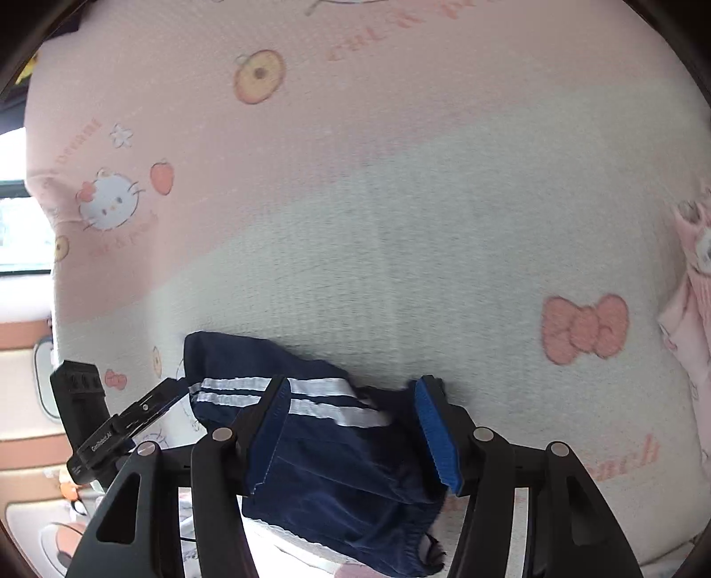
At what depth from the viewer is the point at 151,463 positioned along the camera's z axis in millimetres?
52

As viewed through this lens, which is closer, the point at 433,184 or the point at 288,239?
the point at 433,184

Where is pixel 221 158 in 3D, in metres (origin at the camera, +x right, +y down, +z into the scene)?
(-0.139, -0.150, 0.230)

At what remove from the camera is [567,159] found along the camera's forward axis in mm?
88

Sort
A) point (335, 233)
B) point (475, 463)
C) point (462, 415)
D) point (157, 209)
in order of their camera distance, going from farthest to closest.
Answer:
point (157, 209) → point (335, 233) → point (462, 415) → point (475, 463)

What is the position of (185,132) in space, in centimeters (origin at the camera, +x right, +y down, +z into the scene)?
(-20.4, -20.4, 23.3)

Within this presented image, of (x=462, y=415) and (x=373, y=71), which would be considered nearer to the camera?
(x=462, y=415)

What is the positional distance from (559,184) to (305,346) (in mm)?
176

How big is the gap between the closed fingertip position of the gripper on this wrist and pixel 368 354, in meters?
0.026

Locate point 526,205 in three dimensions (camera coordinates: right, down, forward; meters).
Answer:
(0.079, -0.045, 0.103)

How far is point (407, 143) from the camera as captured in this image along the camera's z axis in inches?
5.25

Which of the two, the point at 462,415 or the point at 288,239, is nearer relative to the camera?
the point at 462,415

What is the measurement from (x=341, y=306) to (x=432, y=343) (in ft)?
0.192

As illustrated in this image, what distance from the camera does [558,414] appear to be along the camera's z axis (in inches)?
3.75

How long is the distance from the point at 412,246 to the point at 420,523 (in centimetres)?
16.7

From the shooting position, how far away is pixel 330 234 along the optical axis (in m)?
0.164

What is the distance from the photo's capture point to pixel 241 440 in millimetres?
72

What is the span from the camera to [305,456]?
0.150 metres

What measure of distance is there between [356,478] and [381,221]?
0.146 m

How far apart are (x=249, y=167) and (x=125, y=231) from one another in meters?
0.377

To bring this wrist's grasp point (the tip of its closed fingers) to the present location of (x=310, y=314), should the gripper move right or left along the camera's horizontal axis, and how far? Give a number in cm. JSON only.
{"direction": "left", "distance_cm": 3.1}

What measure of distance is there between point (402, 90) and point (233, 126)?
17.7 centimetres

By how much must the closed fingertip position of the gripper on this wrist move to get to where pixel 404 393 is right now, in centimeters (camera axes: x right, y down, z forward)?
(2.5, 1.2, 0.9)

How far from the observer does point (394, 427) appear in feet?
0.437

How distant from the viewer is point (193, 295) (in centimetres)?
27.1

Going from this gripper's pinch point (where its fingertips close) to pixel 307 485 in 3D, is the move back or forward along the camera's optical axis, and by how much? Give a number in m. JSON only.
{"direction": "forward", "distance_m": 0.037}

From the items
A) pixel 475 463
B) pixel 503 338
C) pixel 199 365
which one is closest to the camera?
pixel 475 463
